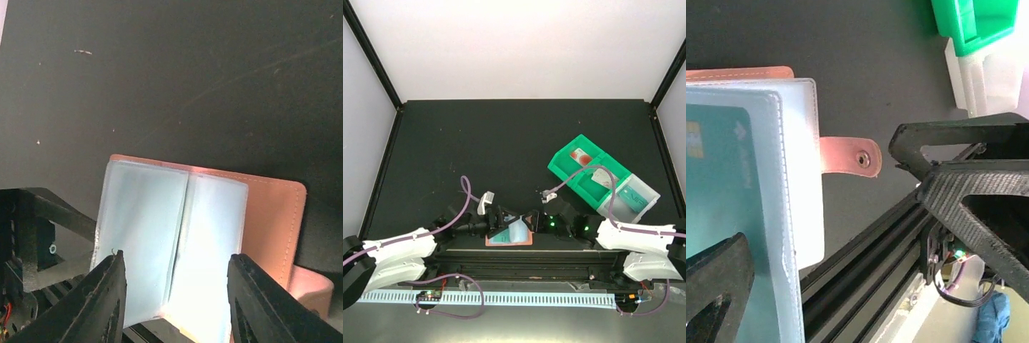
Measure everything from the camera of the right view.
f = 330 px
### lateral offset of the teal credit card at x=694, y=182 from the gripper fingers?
left: 6.3 cm

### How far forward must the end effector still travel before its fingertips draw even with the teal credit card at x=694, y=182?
approximately 1.1 cm

